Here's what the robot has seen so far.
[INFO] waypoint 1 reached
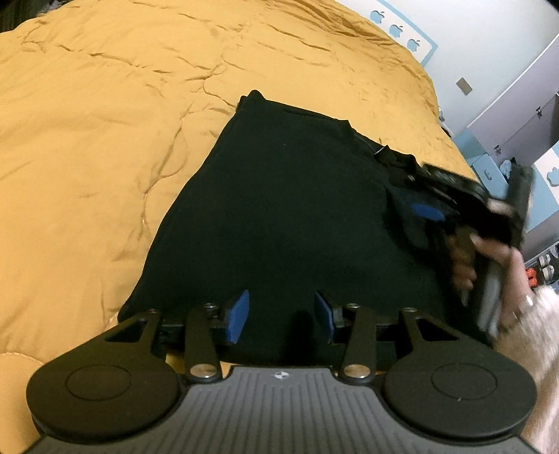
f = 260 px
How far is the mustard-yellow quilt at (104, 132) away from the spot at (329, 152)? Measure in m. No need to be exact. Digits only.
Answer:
0.25
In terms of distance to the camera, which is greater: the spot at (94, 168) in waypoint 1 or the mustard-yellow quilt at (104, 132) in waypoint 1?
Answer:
mustard-yellow quilt at (104, 132) in waypoint 1
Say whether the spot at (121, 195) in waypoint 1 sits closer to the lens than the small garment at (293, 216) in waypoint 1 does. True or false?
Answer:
true
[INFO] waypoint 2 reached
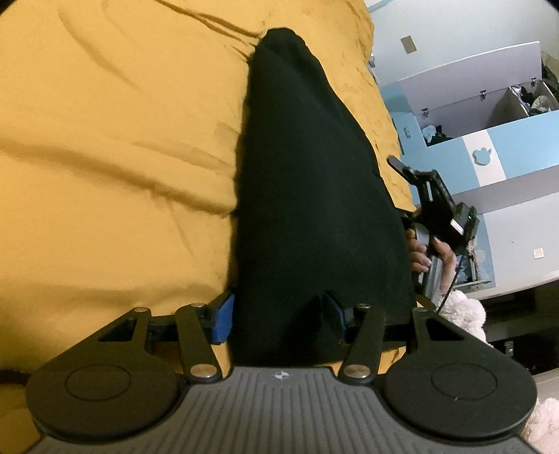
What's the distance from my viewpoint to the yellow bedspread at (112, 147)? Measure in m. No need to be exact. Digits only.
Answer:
0.12
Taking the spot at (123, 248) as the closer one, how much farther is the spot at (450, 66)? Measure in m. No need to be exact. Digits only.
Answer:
1.12
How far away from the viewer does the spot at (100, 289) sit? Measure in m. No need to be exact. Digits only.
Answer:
0.10
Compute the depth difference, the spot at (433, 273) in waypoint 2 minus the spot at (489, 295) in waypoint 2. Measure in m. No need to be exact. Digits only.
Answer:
-1.29
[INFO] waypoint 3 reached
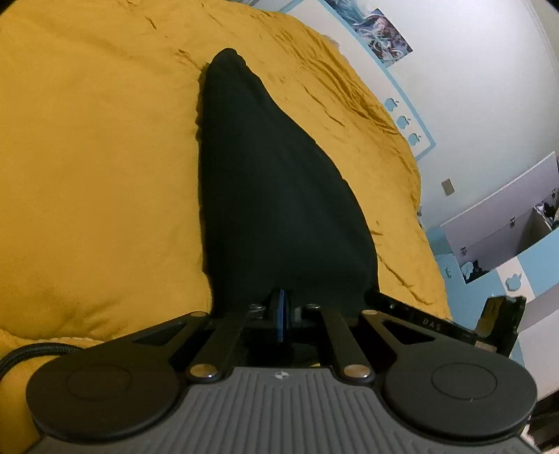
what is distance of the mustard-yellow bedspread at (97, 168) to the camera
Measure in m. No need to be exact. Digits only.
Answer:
0.10
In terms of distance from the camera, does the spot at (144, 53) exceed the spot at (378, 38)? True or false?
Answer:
false
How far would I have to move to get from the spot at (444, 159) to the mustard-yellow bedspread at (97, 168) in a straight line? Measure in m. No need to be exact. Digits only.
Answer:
2.35
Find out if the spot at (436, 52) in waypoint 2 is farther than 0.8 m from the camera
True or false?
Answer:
true
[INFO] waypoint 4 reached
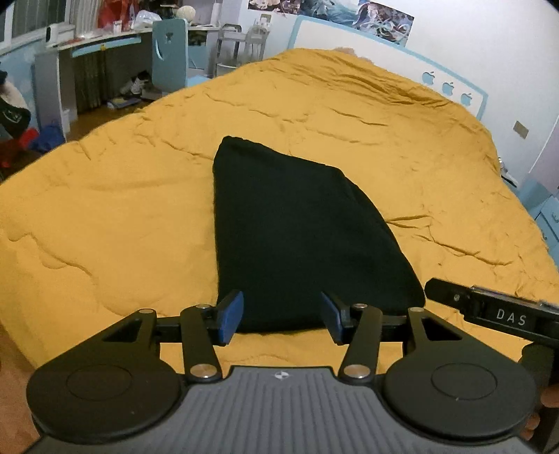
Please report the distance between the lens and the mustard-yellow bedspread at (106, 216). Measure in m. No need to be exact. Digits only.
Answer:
0.28
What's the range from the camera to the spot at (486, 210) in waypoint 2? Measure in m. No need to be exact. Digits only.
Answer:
1.66
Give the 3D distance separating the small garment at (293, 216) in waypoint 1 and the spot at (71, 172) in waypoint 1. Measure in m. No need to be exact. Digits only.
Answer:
0.18
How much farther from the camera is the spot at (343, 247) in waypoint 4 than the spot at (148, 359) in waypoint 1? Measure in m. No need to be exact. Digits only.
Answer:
0.27
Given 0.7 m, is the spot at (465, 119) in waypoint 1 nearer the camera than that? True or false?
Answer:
false
